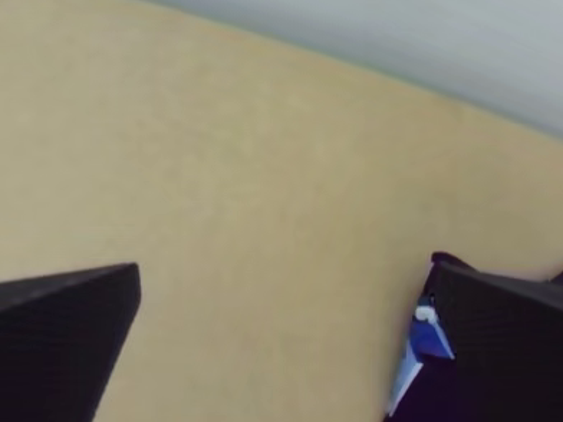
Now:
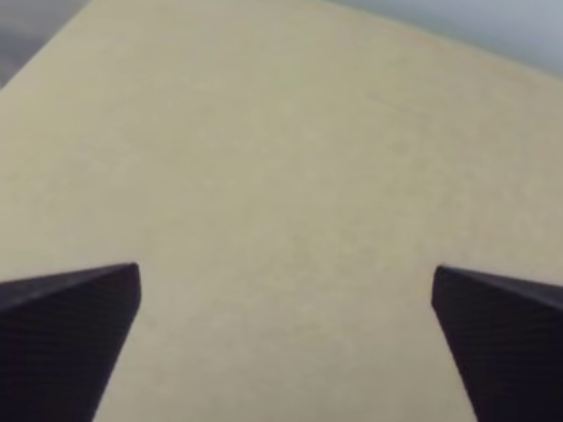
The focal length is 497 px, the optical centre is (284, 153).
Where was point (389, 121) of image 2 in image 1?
[175, 147]
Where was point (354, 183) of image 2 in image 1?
[131, 216]
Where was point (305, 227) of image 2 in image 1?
[88, 261]
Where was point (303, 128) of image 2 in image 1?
[95, 163]
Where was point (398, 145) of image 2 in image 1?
[178, 174]
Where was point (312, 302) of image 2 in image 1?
hidden
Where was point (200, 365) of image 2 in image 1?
hidden
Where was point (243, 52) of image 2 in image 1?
[54, 79]
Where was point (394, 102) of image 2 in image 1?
[183, 125]
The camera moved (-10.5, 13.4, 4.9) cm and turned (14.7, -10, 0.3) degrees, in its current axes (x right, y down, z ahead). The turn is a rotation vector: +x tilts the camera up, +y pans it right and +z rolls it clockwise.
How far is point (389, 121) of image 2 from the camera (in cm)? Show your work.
Same point in image 1: (175, 147)
Lens distortion: small
Corrected for the turn = (175, 147) rotated by (-14.7, 10, -0.3) degrees = (262, 276)
Shift in y = 276 - 121 = 155 px
Pixels from centre = 276 - 153 = 123 px
Depth = (focal length × move down - pixels from centre × move ahead) / shift = (497 × 13.4 - 123 × 4.9) / 155 = (6659.8 - 602.7) / 155 = 6057.1 / 155 = 39.1 cm
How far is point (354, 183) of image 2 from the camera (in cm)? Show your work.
Same point in image 1: (131, 216)
Lens distortion: small
Corrected for the turn = (131, 216) rotated by (-14.7, 10, -0.3) degrees = (216, 349)
Shift in y = 349 - 183 = 166 px
Pixels from centre = 349 - 153 = 196 px
Depth = (focal length × move down - pixels from centre × move ahead) / shift = (497 × 13.4 - 196 × 4.9) / 166 = (6659.8 - 960.4) / 166 = 5699.4 / 166 = 34.3 cm
